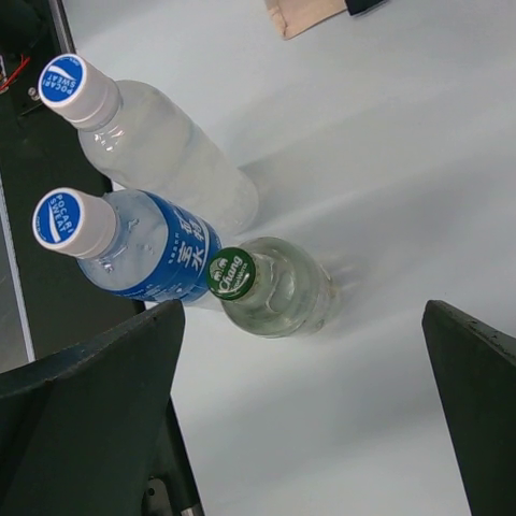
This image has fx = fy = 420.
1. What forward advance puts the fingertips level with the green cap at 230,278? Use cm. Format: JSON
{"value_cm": 4.2}
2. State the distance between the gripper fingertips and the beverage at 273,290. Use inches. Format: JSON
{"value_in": 3.3}
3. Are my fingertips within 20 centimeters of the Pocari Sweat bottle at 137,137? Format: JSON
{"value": true}
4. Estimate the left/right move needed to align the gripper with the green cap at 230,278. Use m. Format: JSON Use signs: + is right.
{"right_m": -0.036}
